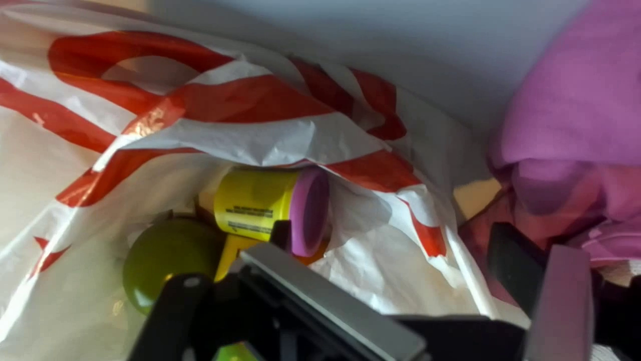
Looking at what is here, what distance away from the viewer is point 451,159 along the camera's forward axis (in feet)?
0.626

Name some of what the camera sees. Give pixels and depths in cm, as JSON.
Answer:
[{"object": "purple lid", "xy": [310, 212], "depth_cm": 19.5}]

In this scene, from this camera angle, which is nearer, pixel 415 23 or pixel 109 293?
pixel 415 23

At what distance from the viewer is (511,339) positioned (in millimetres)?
87

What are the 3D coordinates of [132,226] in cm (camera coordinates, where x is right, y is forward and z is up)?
(-11.7, 22.8, -2.7)

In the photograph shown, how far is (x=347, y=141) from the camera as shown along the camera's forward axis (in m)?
0.147

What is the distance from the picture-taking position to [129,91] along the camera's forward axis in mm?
163

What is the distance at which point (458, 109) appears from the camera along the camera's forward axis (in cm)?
19.4

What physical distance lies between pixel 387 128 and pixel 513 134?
0.192ft

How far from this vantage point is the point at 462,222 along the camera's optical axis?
23.8cm

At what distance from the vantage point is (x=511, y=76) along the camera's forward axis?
18.0 centimetres

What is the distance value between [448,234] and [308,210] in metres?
0.070

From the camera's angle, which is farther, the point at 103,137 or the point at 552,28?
the point at 103,137

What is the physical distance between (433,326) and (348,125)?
84mm

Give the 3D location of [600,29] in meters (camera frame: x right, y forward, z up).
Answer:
(0.106, 0.141, 0.059)

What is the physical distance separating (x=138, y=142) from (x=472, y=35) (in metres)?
0.152

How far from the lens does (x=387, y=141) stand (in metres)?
0.174

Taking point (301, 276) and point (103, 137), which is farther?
point (103, 137)
